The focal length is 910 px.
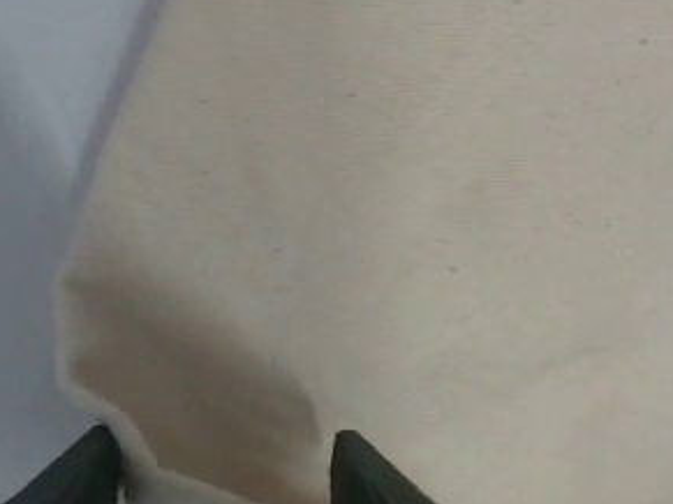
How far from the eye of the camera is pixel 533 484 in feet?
0.592

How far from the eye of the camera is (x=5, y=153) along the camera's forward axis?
0.429 ft

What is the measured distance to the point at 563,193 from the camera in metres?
0.164

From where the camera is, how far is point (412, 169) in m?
0.153

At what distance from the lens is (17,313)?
5.42 inches

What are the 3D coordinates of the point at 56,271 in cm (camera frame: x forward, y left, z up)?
(13.8, 4.4, -0.3)

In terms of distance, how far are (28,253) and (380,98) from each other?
0.199 feet

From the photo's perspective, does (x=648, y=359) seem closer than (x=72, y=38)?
No

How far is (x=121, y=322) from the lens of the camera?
0.470ft

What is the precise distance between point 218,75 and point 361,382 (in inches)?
2.34

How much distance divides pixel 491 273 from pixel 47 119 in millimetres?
81

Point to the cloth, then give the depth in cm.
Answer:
[537, 181], 16.2 cm

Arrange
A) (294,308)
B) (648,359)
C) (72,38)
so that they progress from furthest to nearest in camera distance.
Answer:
(648,359)
(294,308)
(72,38)

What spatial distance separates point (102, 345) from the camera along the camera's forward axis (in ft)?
0.469

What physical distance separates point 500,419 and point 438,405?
14mm

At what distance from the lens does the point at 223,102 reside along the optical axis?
0.140m

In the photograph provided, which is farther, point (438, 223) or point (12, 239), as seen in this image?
point (438, 223)

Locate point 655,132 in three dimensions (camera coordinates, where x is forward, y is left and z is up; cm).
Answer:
(16.7, -5.5, 2.0)
